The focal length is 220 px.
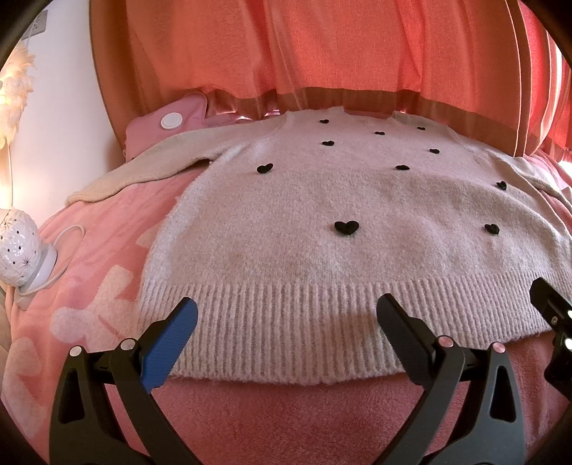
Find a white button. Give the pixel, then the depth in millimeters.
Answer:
(172,118), 423 millimeters

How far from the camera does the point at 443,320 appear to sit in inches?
3.96

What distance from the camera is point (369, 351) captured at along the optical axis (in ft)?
0.33

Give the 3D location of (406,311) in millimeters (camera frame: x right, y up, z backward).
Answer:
(71, -46, -111)

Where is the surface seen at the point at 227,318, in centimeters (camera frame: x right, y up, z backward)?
(-3.5, -5.1, -12.1)

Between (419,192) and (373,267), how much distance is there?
109mm

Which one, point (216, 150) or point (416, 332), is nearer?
point (416, 332)

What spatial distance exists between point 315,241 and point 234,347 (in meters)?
0.09

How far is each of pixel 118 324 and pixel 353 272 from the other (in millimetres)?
181

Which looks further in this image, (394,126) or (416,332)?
(394,126)

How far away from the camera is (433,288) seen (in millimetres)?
116

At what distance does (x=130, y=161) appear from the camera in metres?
0.39

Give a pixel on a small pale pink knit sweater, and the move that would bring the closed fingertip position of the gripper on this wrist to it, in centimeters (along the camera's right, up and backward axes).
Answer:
(304, 222), offset (1.5, 4.3, -4.5)

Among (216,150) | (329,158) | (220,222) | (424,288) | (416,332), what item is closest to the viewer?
(416,332)

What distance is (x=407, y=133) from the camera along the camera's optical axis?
33.9 centimetres

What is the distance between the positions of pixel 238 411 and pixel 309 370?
1.78 inches

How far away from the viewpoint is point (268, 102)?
0.48m

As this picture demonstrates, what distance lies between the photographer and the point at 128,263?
17.7 cm

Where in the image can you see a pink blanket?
(89, 279)

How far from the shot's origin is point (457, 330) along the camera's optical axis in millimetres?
93

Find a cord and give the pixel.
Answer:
[81,228]
